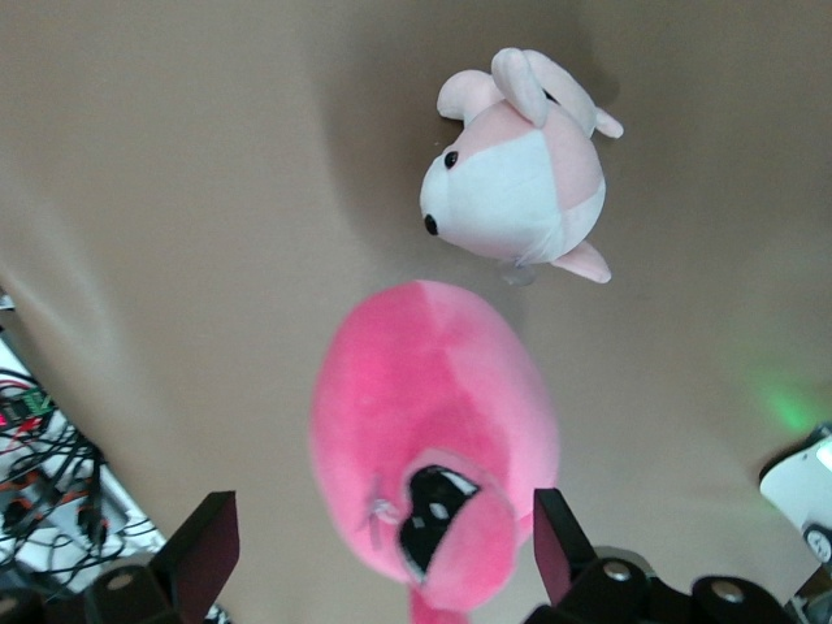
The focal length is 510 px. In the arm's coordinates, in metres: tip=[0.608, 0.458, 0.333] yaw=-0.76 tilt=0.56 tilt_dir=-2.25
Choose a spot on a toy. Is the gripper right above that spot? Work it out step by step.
Toy: pixel (512, 194)
Going straight down, the gripper lands at: (381, 144)
Offset right in the picture ≈ 0.076 m
Offset up in the picture ≈ 0.025 m, ignoring height (the point only appears below the landing spot because of the viewpoint)
Picture right, in the arm's axes = (cos(yaw), sin(yaw)) = (cos(-0.76), sin(-0.76)) = (0.725, -0.689)
Picture up, in the arm's axes = (-sin(yaw), cos(yaw)) = (0.689, 0.725)
Move = offset right * picture right + offset up * picture up = 0.076 * (0.725, -0.689) + 0.025 * (0.689, 0.725) = (0.072, -0.034) m
Goal = tip + move = (0.608, 0.458) + (0.072, -0.034) = (0.680, 0.424) m
Distance to move = sqrt(0.072^2 + (-0.034)^2) = 0.080 m
Lined up (within 0.02 m)? 0.080 >= 0.02, so no
